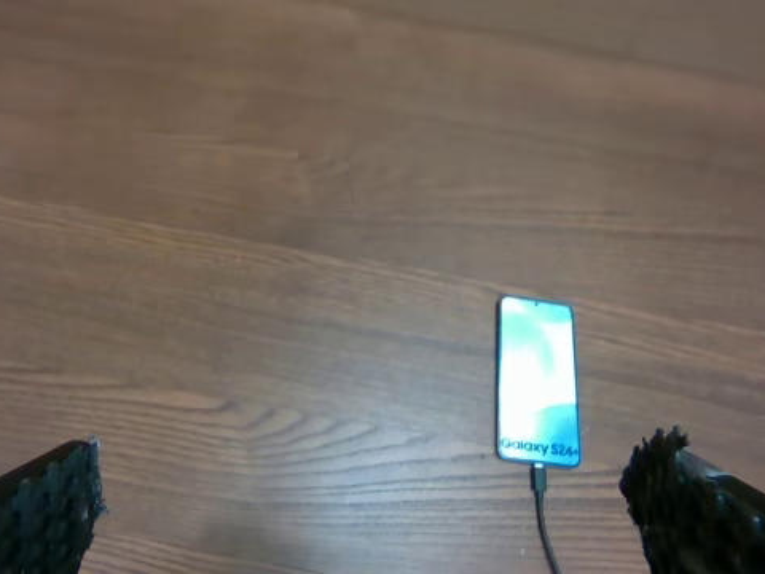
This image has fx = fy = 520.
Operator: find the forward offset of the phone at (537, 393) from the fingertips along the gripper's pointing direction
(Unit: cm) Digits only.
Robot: 31.8
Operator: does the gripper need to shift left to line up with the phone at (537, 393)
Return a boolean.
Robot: False
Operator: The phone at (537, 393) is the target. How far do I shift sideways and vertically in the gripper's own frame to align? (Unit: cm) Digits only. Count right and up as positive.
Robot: [17.4, -22.7]
